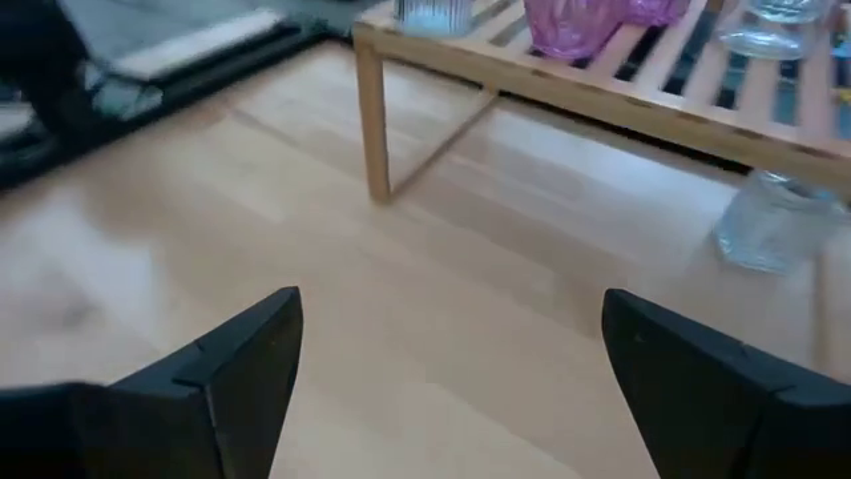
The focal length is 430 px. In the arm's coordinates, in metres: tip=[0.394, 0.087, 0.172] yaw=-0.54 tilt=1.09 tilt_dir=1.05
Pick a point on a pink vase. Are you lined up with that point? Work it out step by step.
Pink vase: pixel (572, 24)
Spot straight below the gripper: below the picture
Offset right in the picture ≈ 0.075 m
Offset up in the picture ≈ 0.196 m
Picture right, in the arm's axes = (cos(yaw), sin(yaw)) = (cos(-0.54), sin(-0.54)) = (0.858, -0.514)
Picture up, in the arm's axes = (-sin(yaw), cos(yaw)) = (0.514, 0.858)
Move = offset right * picture right + offset up * picture up = 0.075 * (0.858, -0.514) + 0.196 * (0.514, 0.858) = (0.165, 0.130) m
Goal = tip + move = (0.394, 0.087) + (0.165, 0.130) = (0.559, 0.217) m
Length of the move = sqrt(0.165^2 + 0.130^2) = 0.210 m
Lined up (within 0.02 m)? 0.210 >= 0.02, so no
